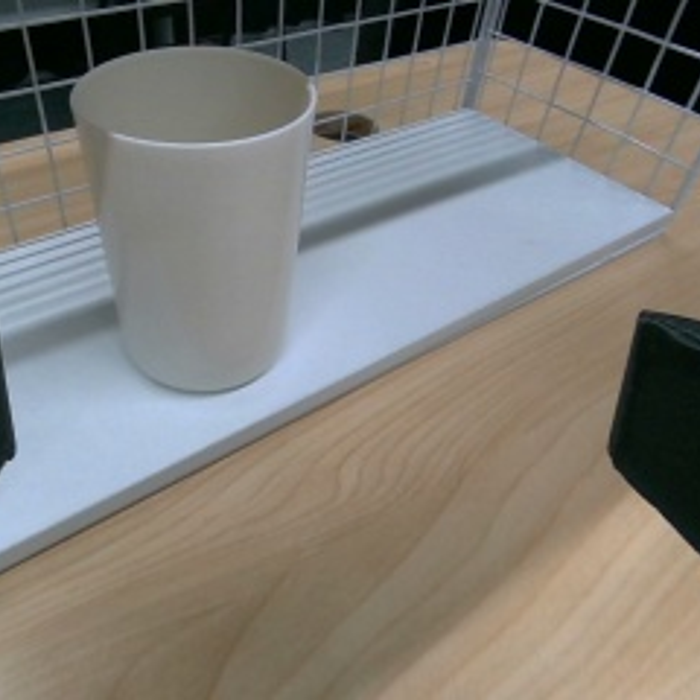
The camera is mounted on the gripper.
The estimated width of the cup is 6.3 cm.
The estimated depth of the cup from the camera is 22.3 cm.
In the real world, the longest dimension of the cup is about 11.7 cm.
